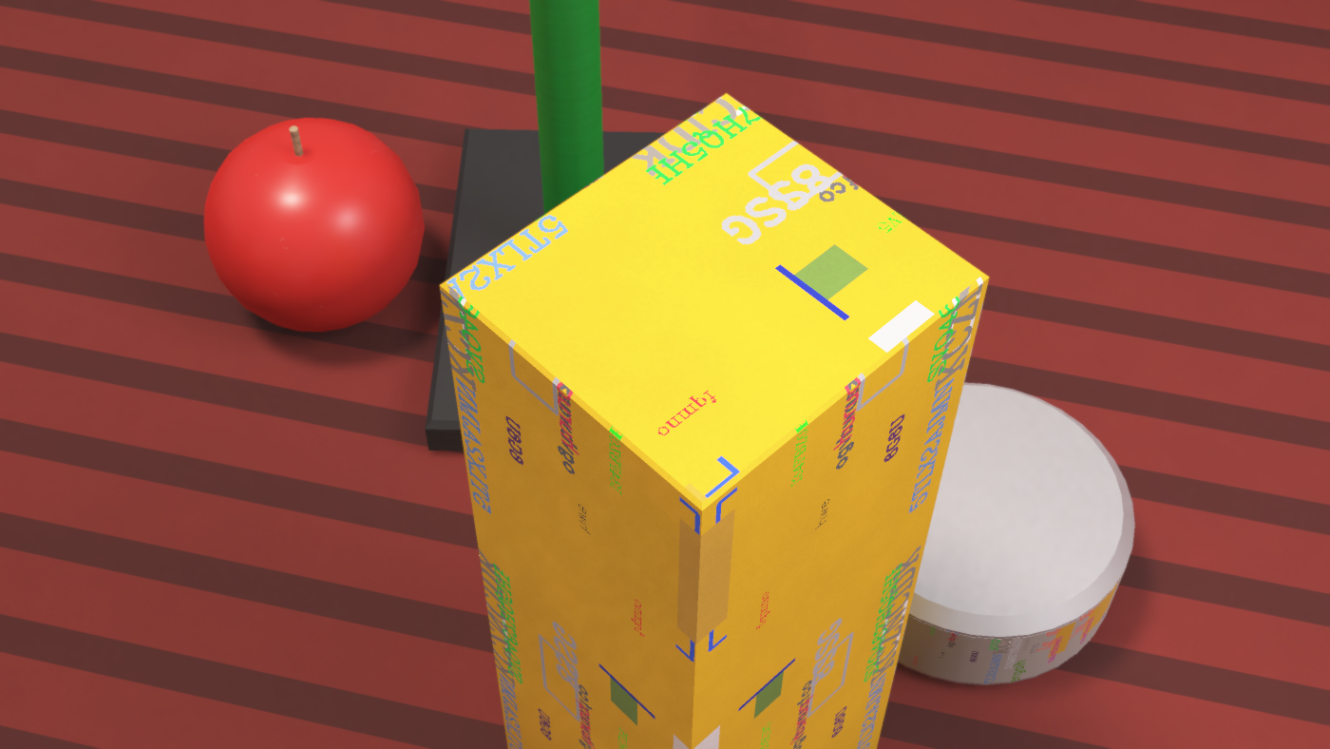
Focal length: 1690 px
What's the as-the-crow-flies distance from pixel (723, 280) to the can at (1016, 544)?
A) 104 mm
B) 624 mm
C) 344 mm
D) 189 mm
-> D)
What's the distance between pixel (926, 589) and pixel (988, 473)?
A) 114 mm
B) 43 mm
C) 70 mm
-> B)
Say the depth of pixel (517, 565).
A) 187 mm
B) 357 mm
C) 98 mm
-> B)
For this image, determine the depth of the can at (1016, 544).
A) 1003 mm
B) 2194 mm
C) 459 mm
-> C)
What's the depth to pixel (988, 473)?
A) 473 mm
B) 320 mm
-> A)
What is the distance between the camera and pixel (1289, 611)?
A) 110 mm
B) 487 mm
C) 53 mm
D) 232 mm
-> B)
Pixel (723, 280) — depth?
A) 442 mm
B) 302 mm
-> B)
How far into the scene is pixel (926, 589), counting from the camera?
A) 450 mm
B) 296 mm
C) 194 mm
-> A)
